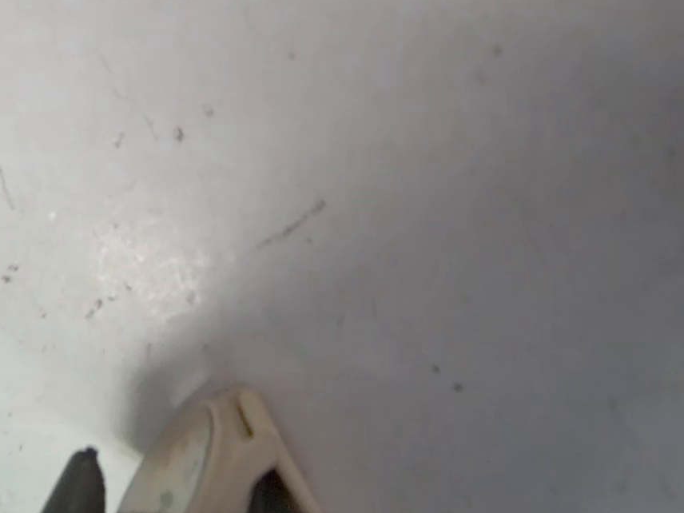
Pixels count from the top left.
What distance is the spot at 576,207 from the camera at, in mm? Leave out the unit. 86
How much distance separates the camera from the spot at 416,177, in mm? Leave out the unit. 85
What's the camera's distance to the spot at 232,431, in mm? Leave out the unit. 86
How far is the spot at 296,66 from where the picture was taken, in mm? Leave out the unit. 80
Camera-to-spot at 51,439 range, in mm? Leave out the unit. 106
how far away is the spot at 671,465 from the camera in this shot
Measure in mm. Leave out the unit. 97
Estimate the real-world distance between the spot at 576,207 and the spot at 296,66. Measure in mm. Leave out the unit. 41
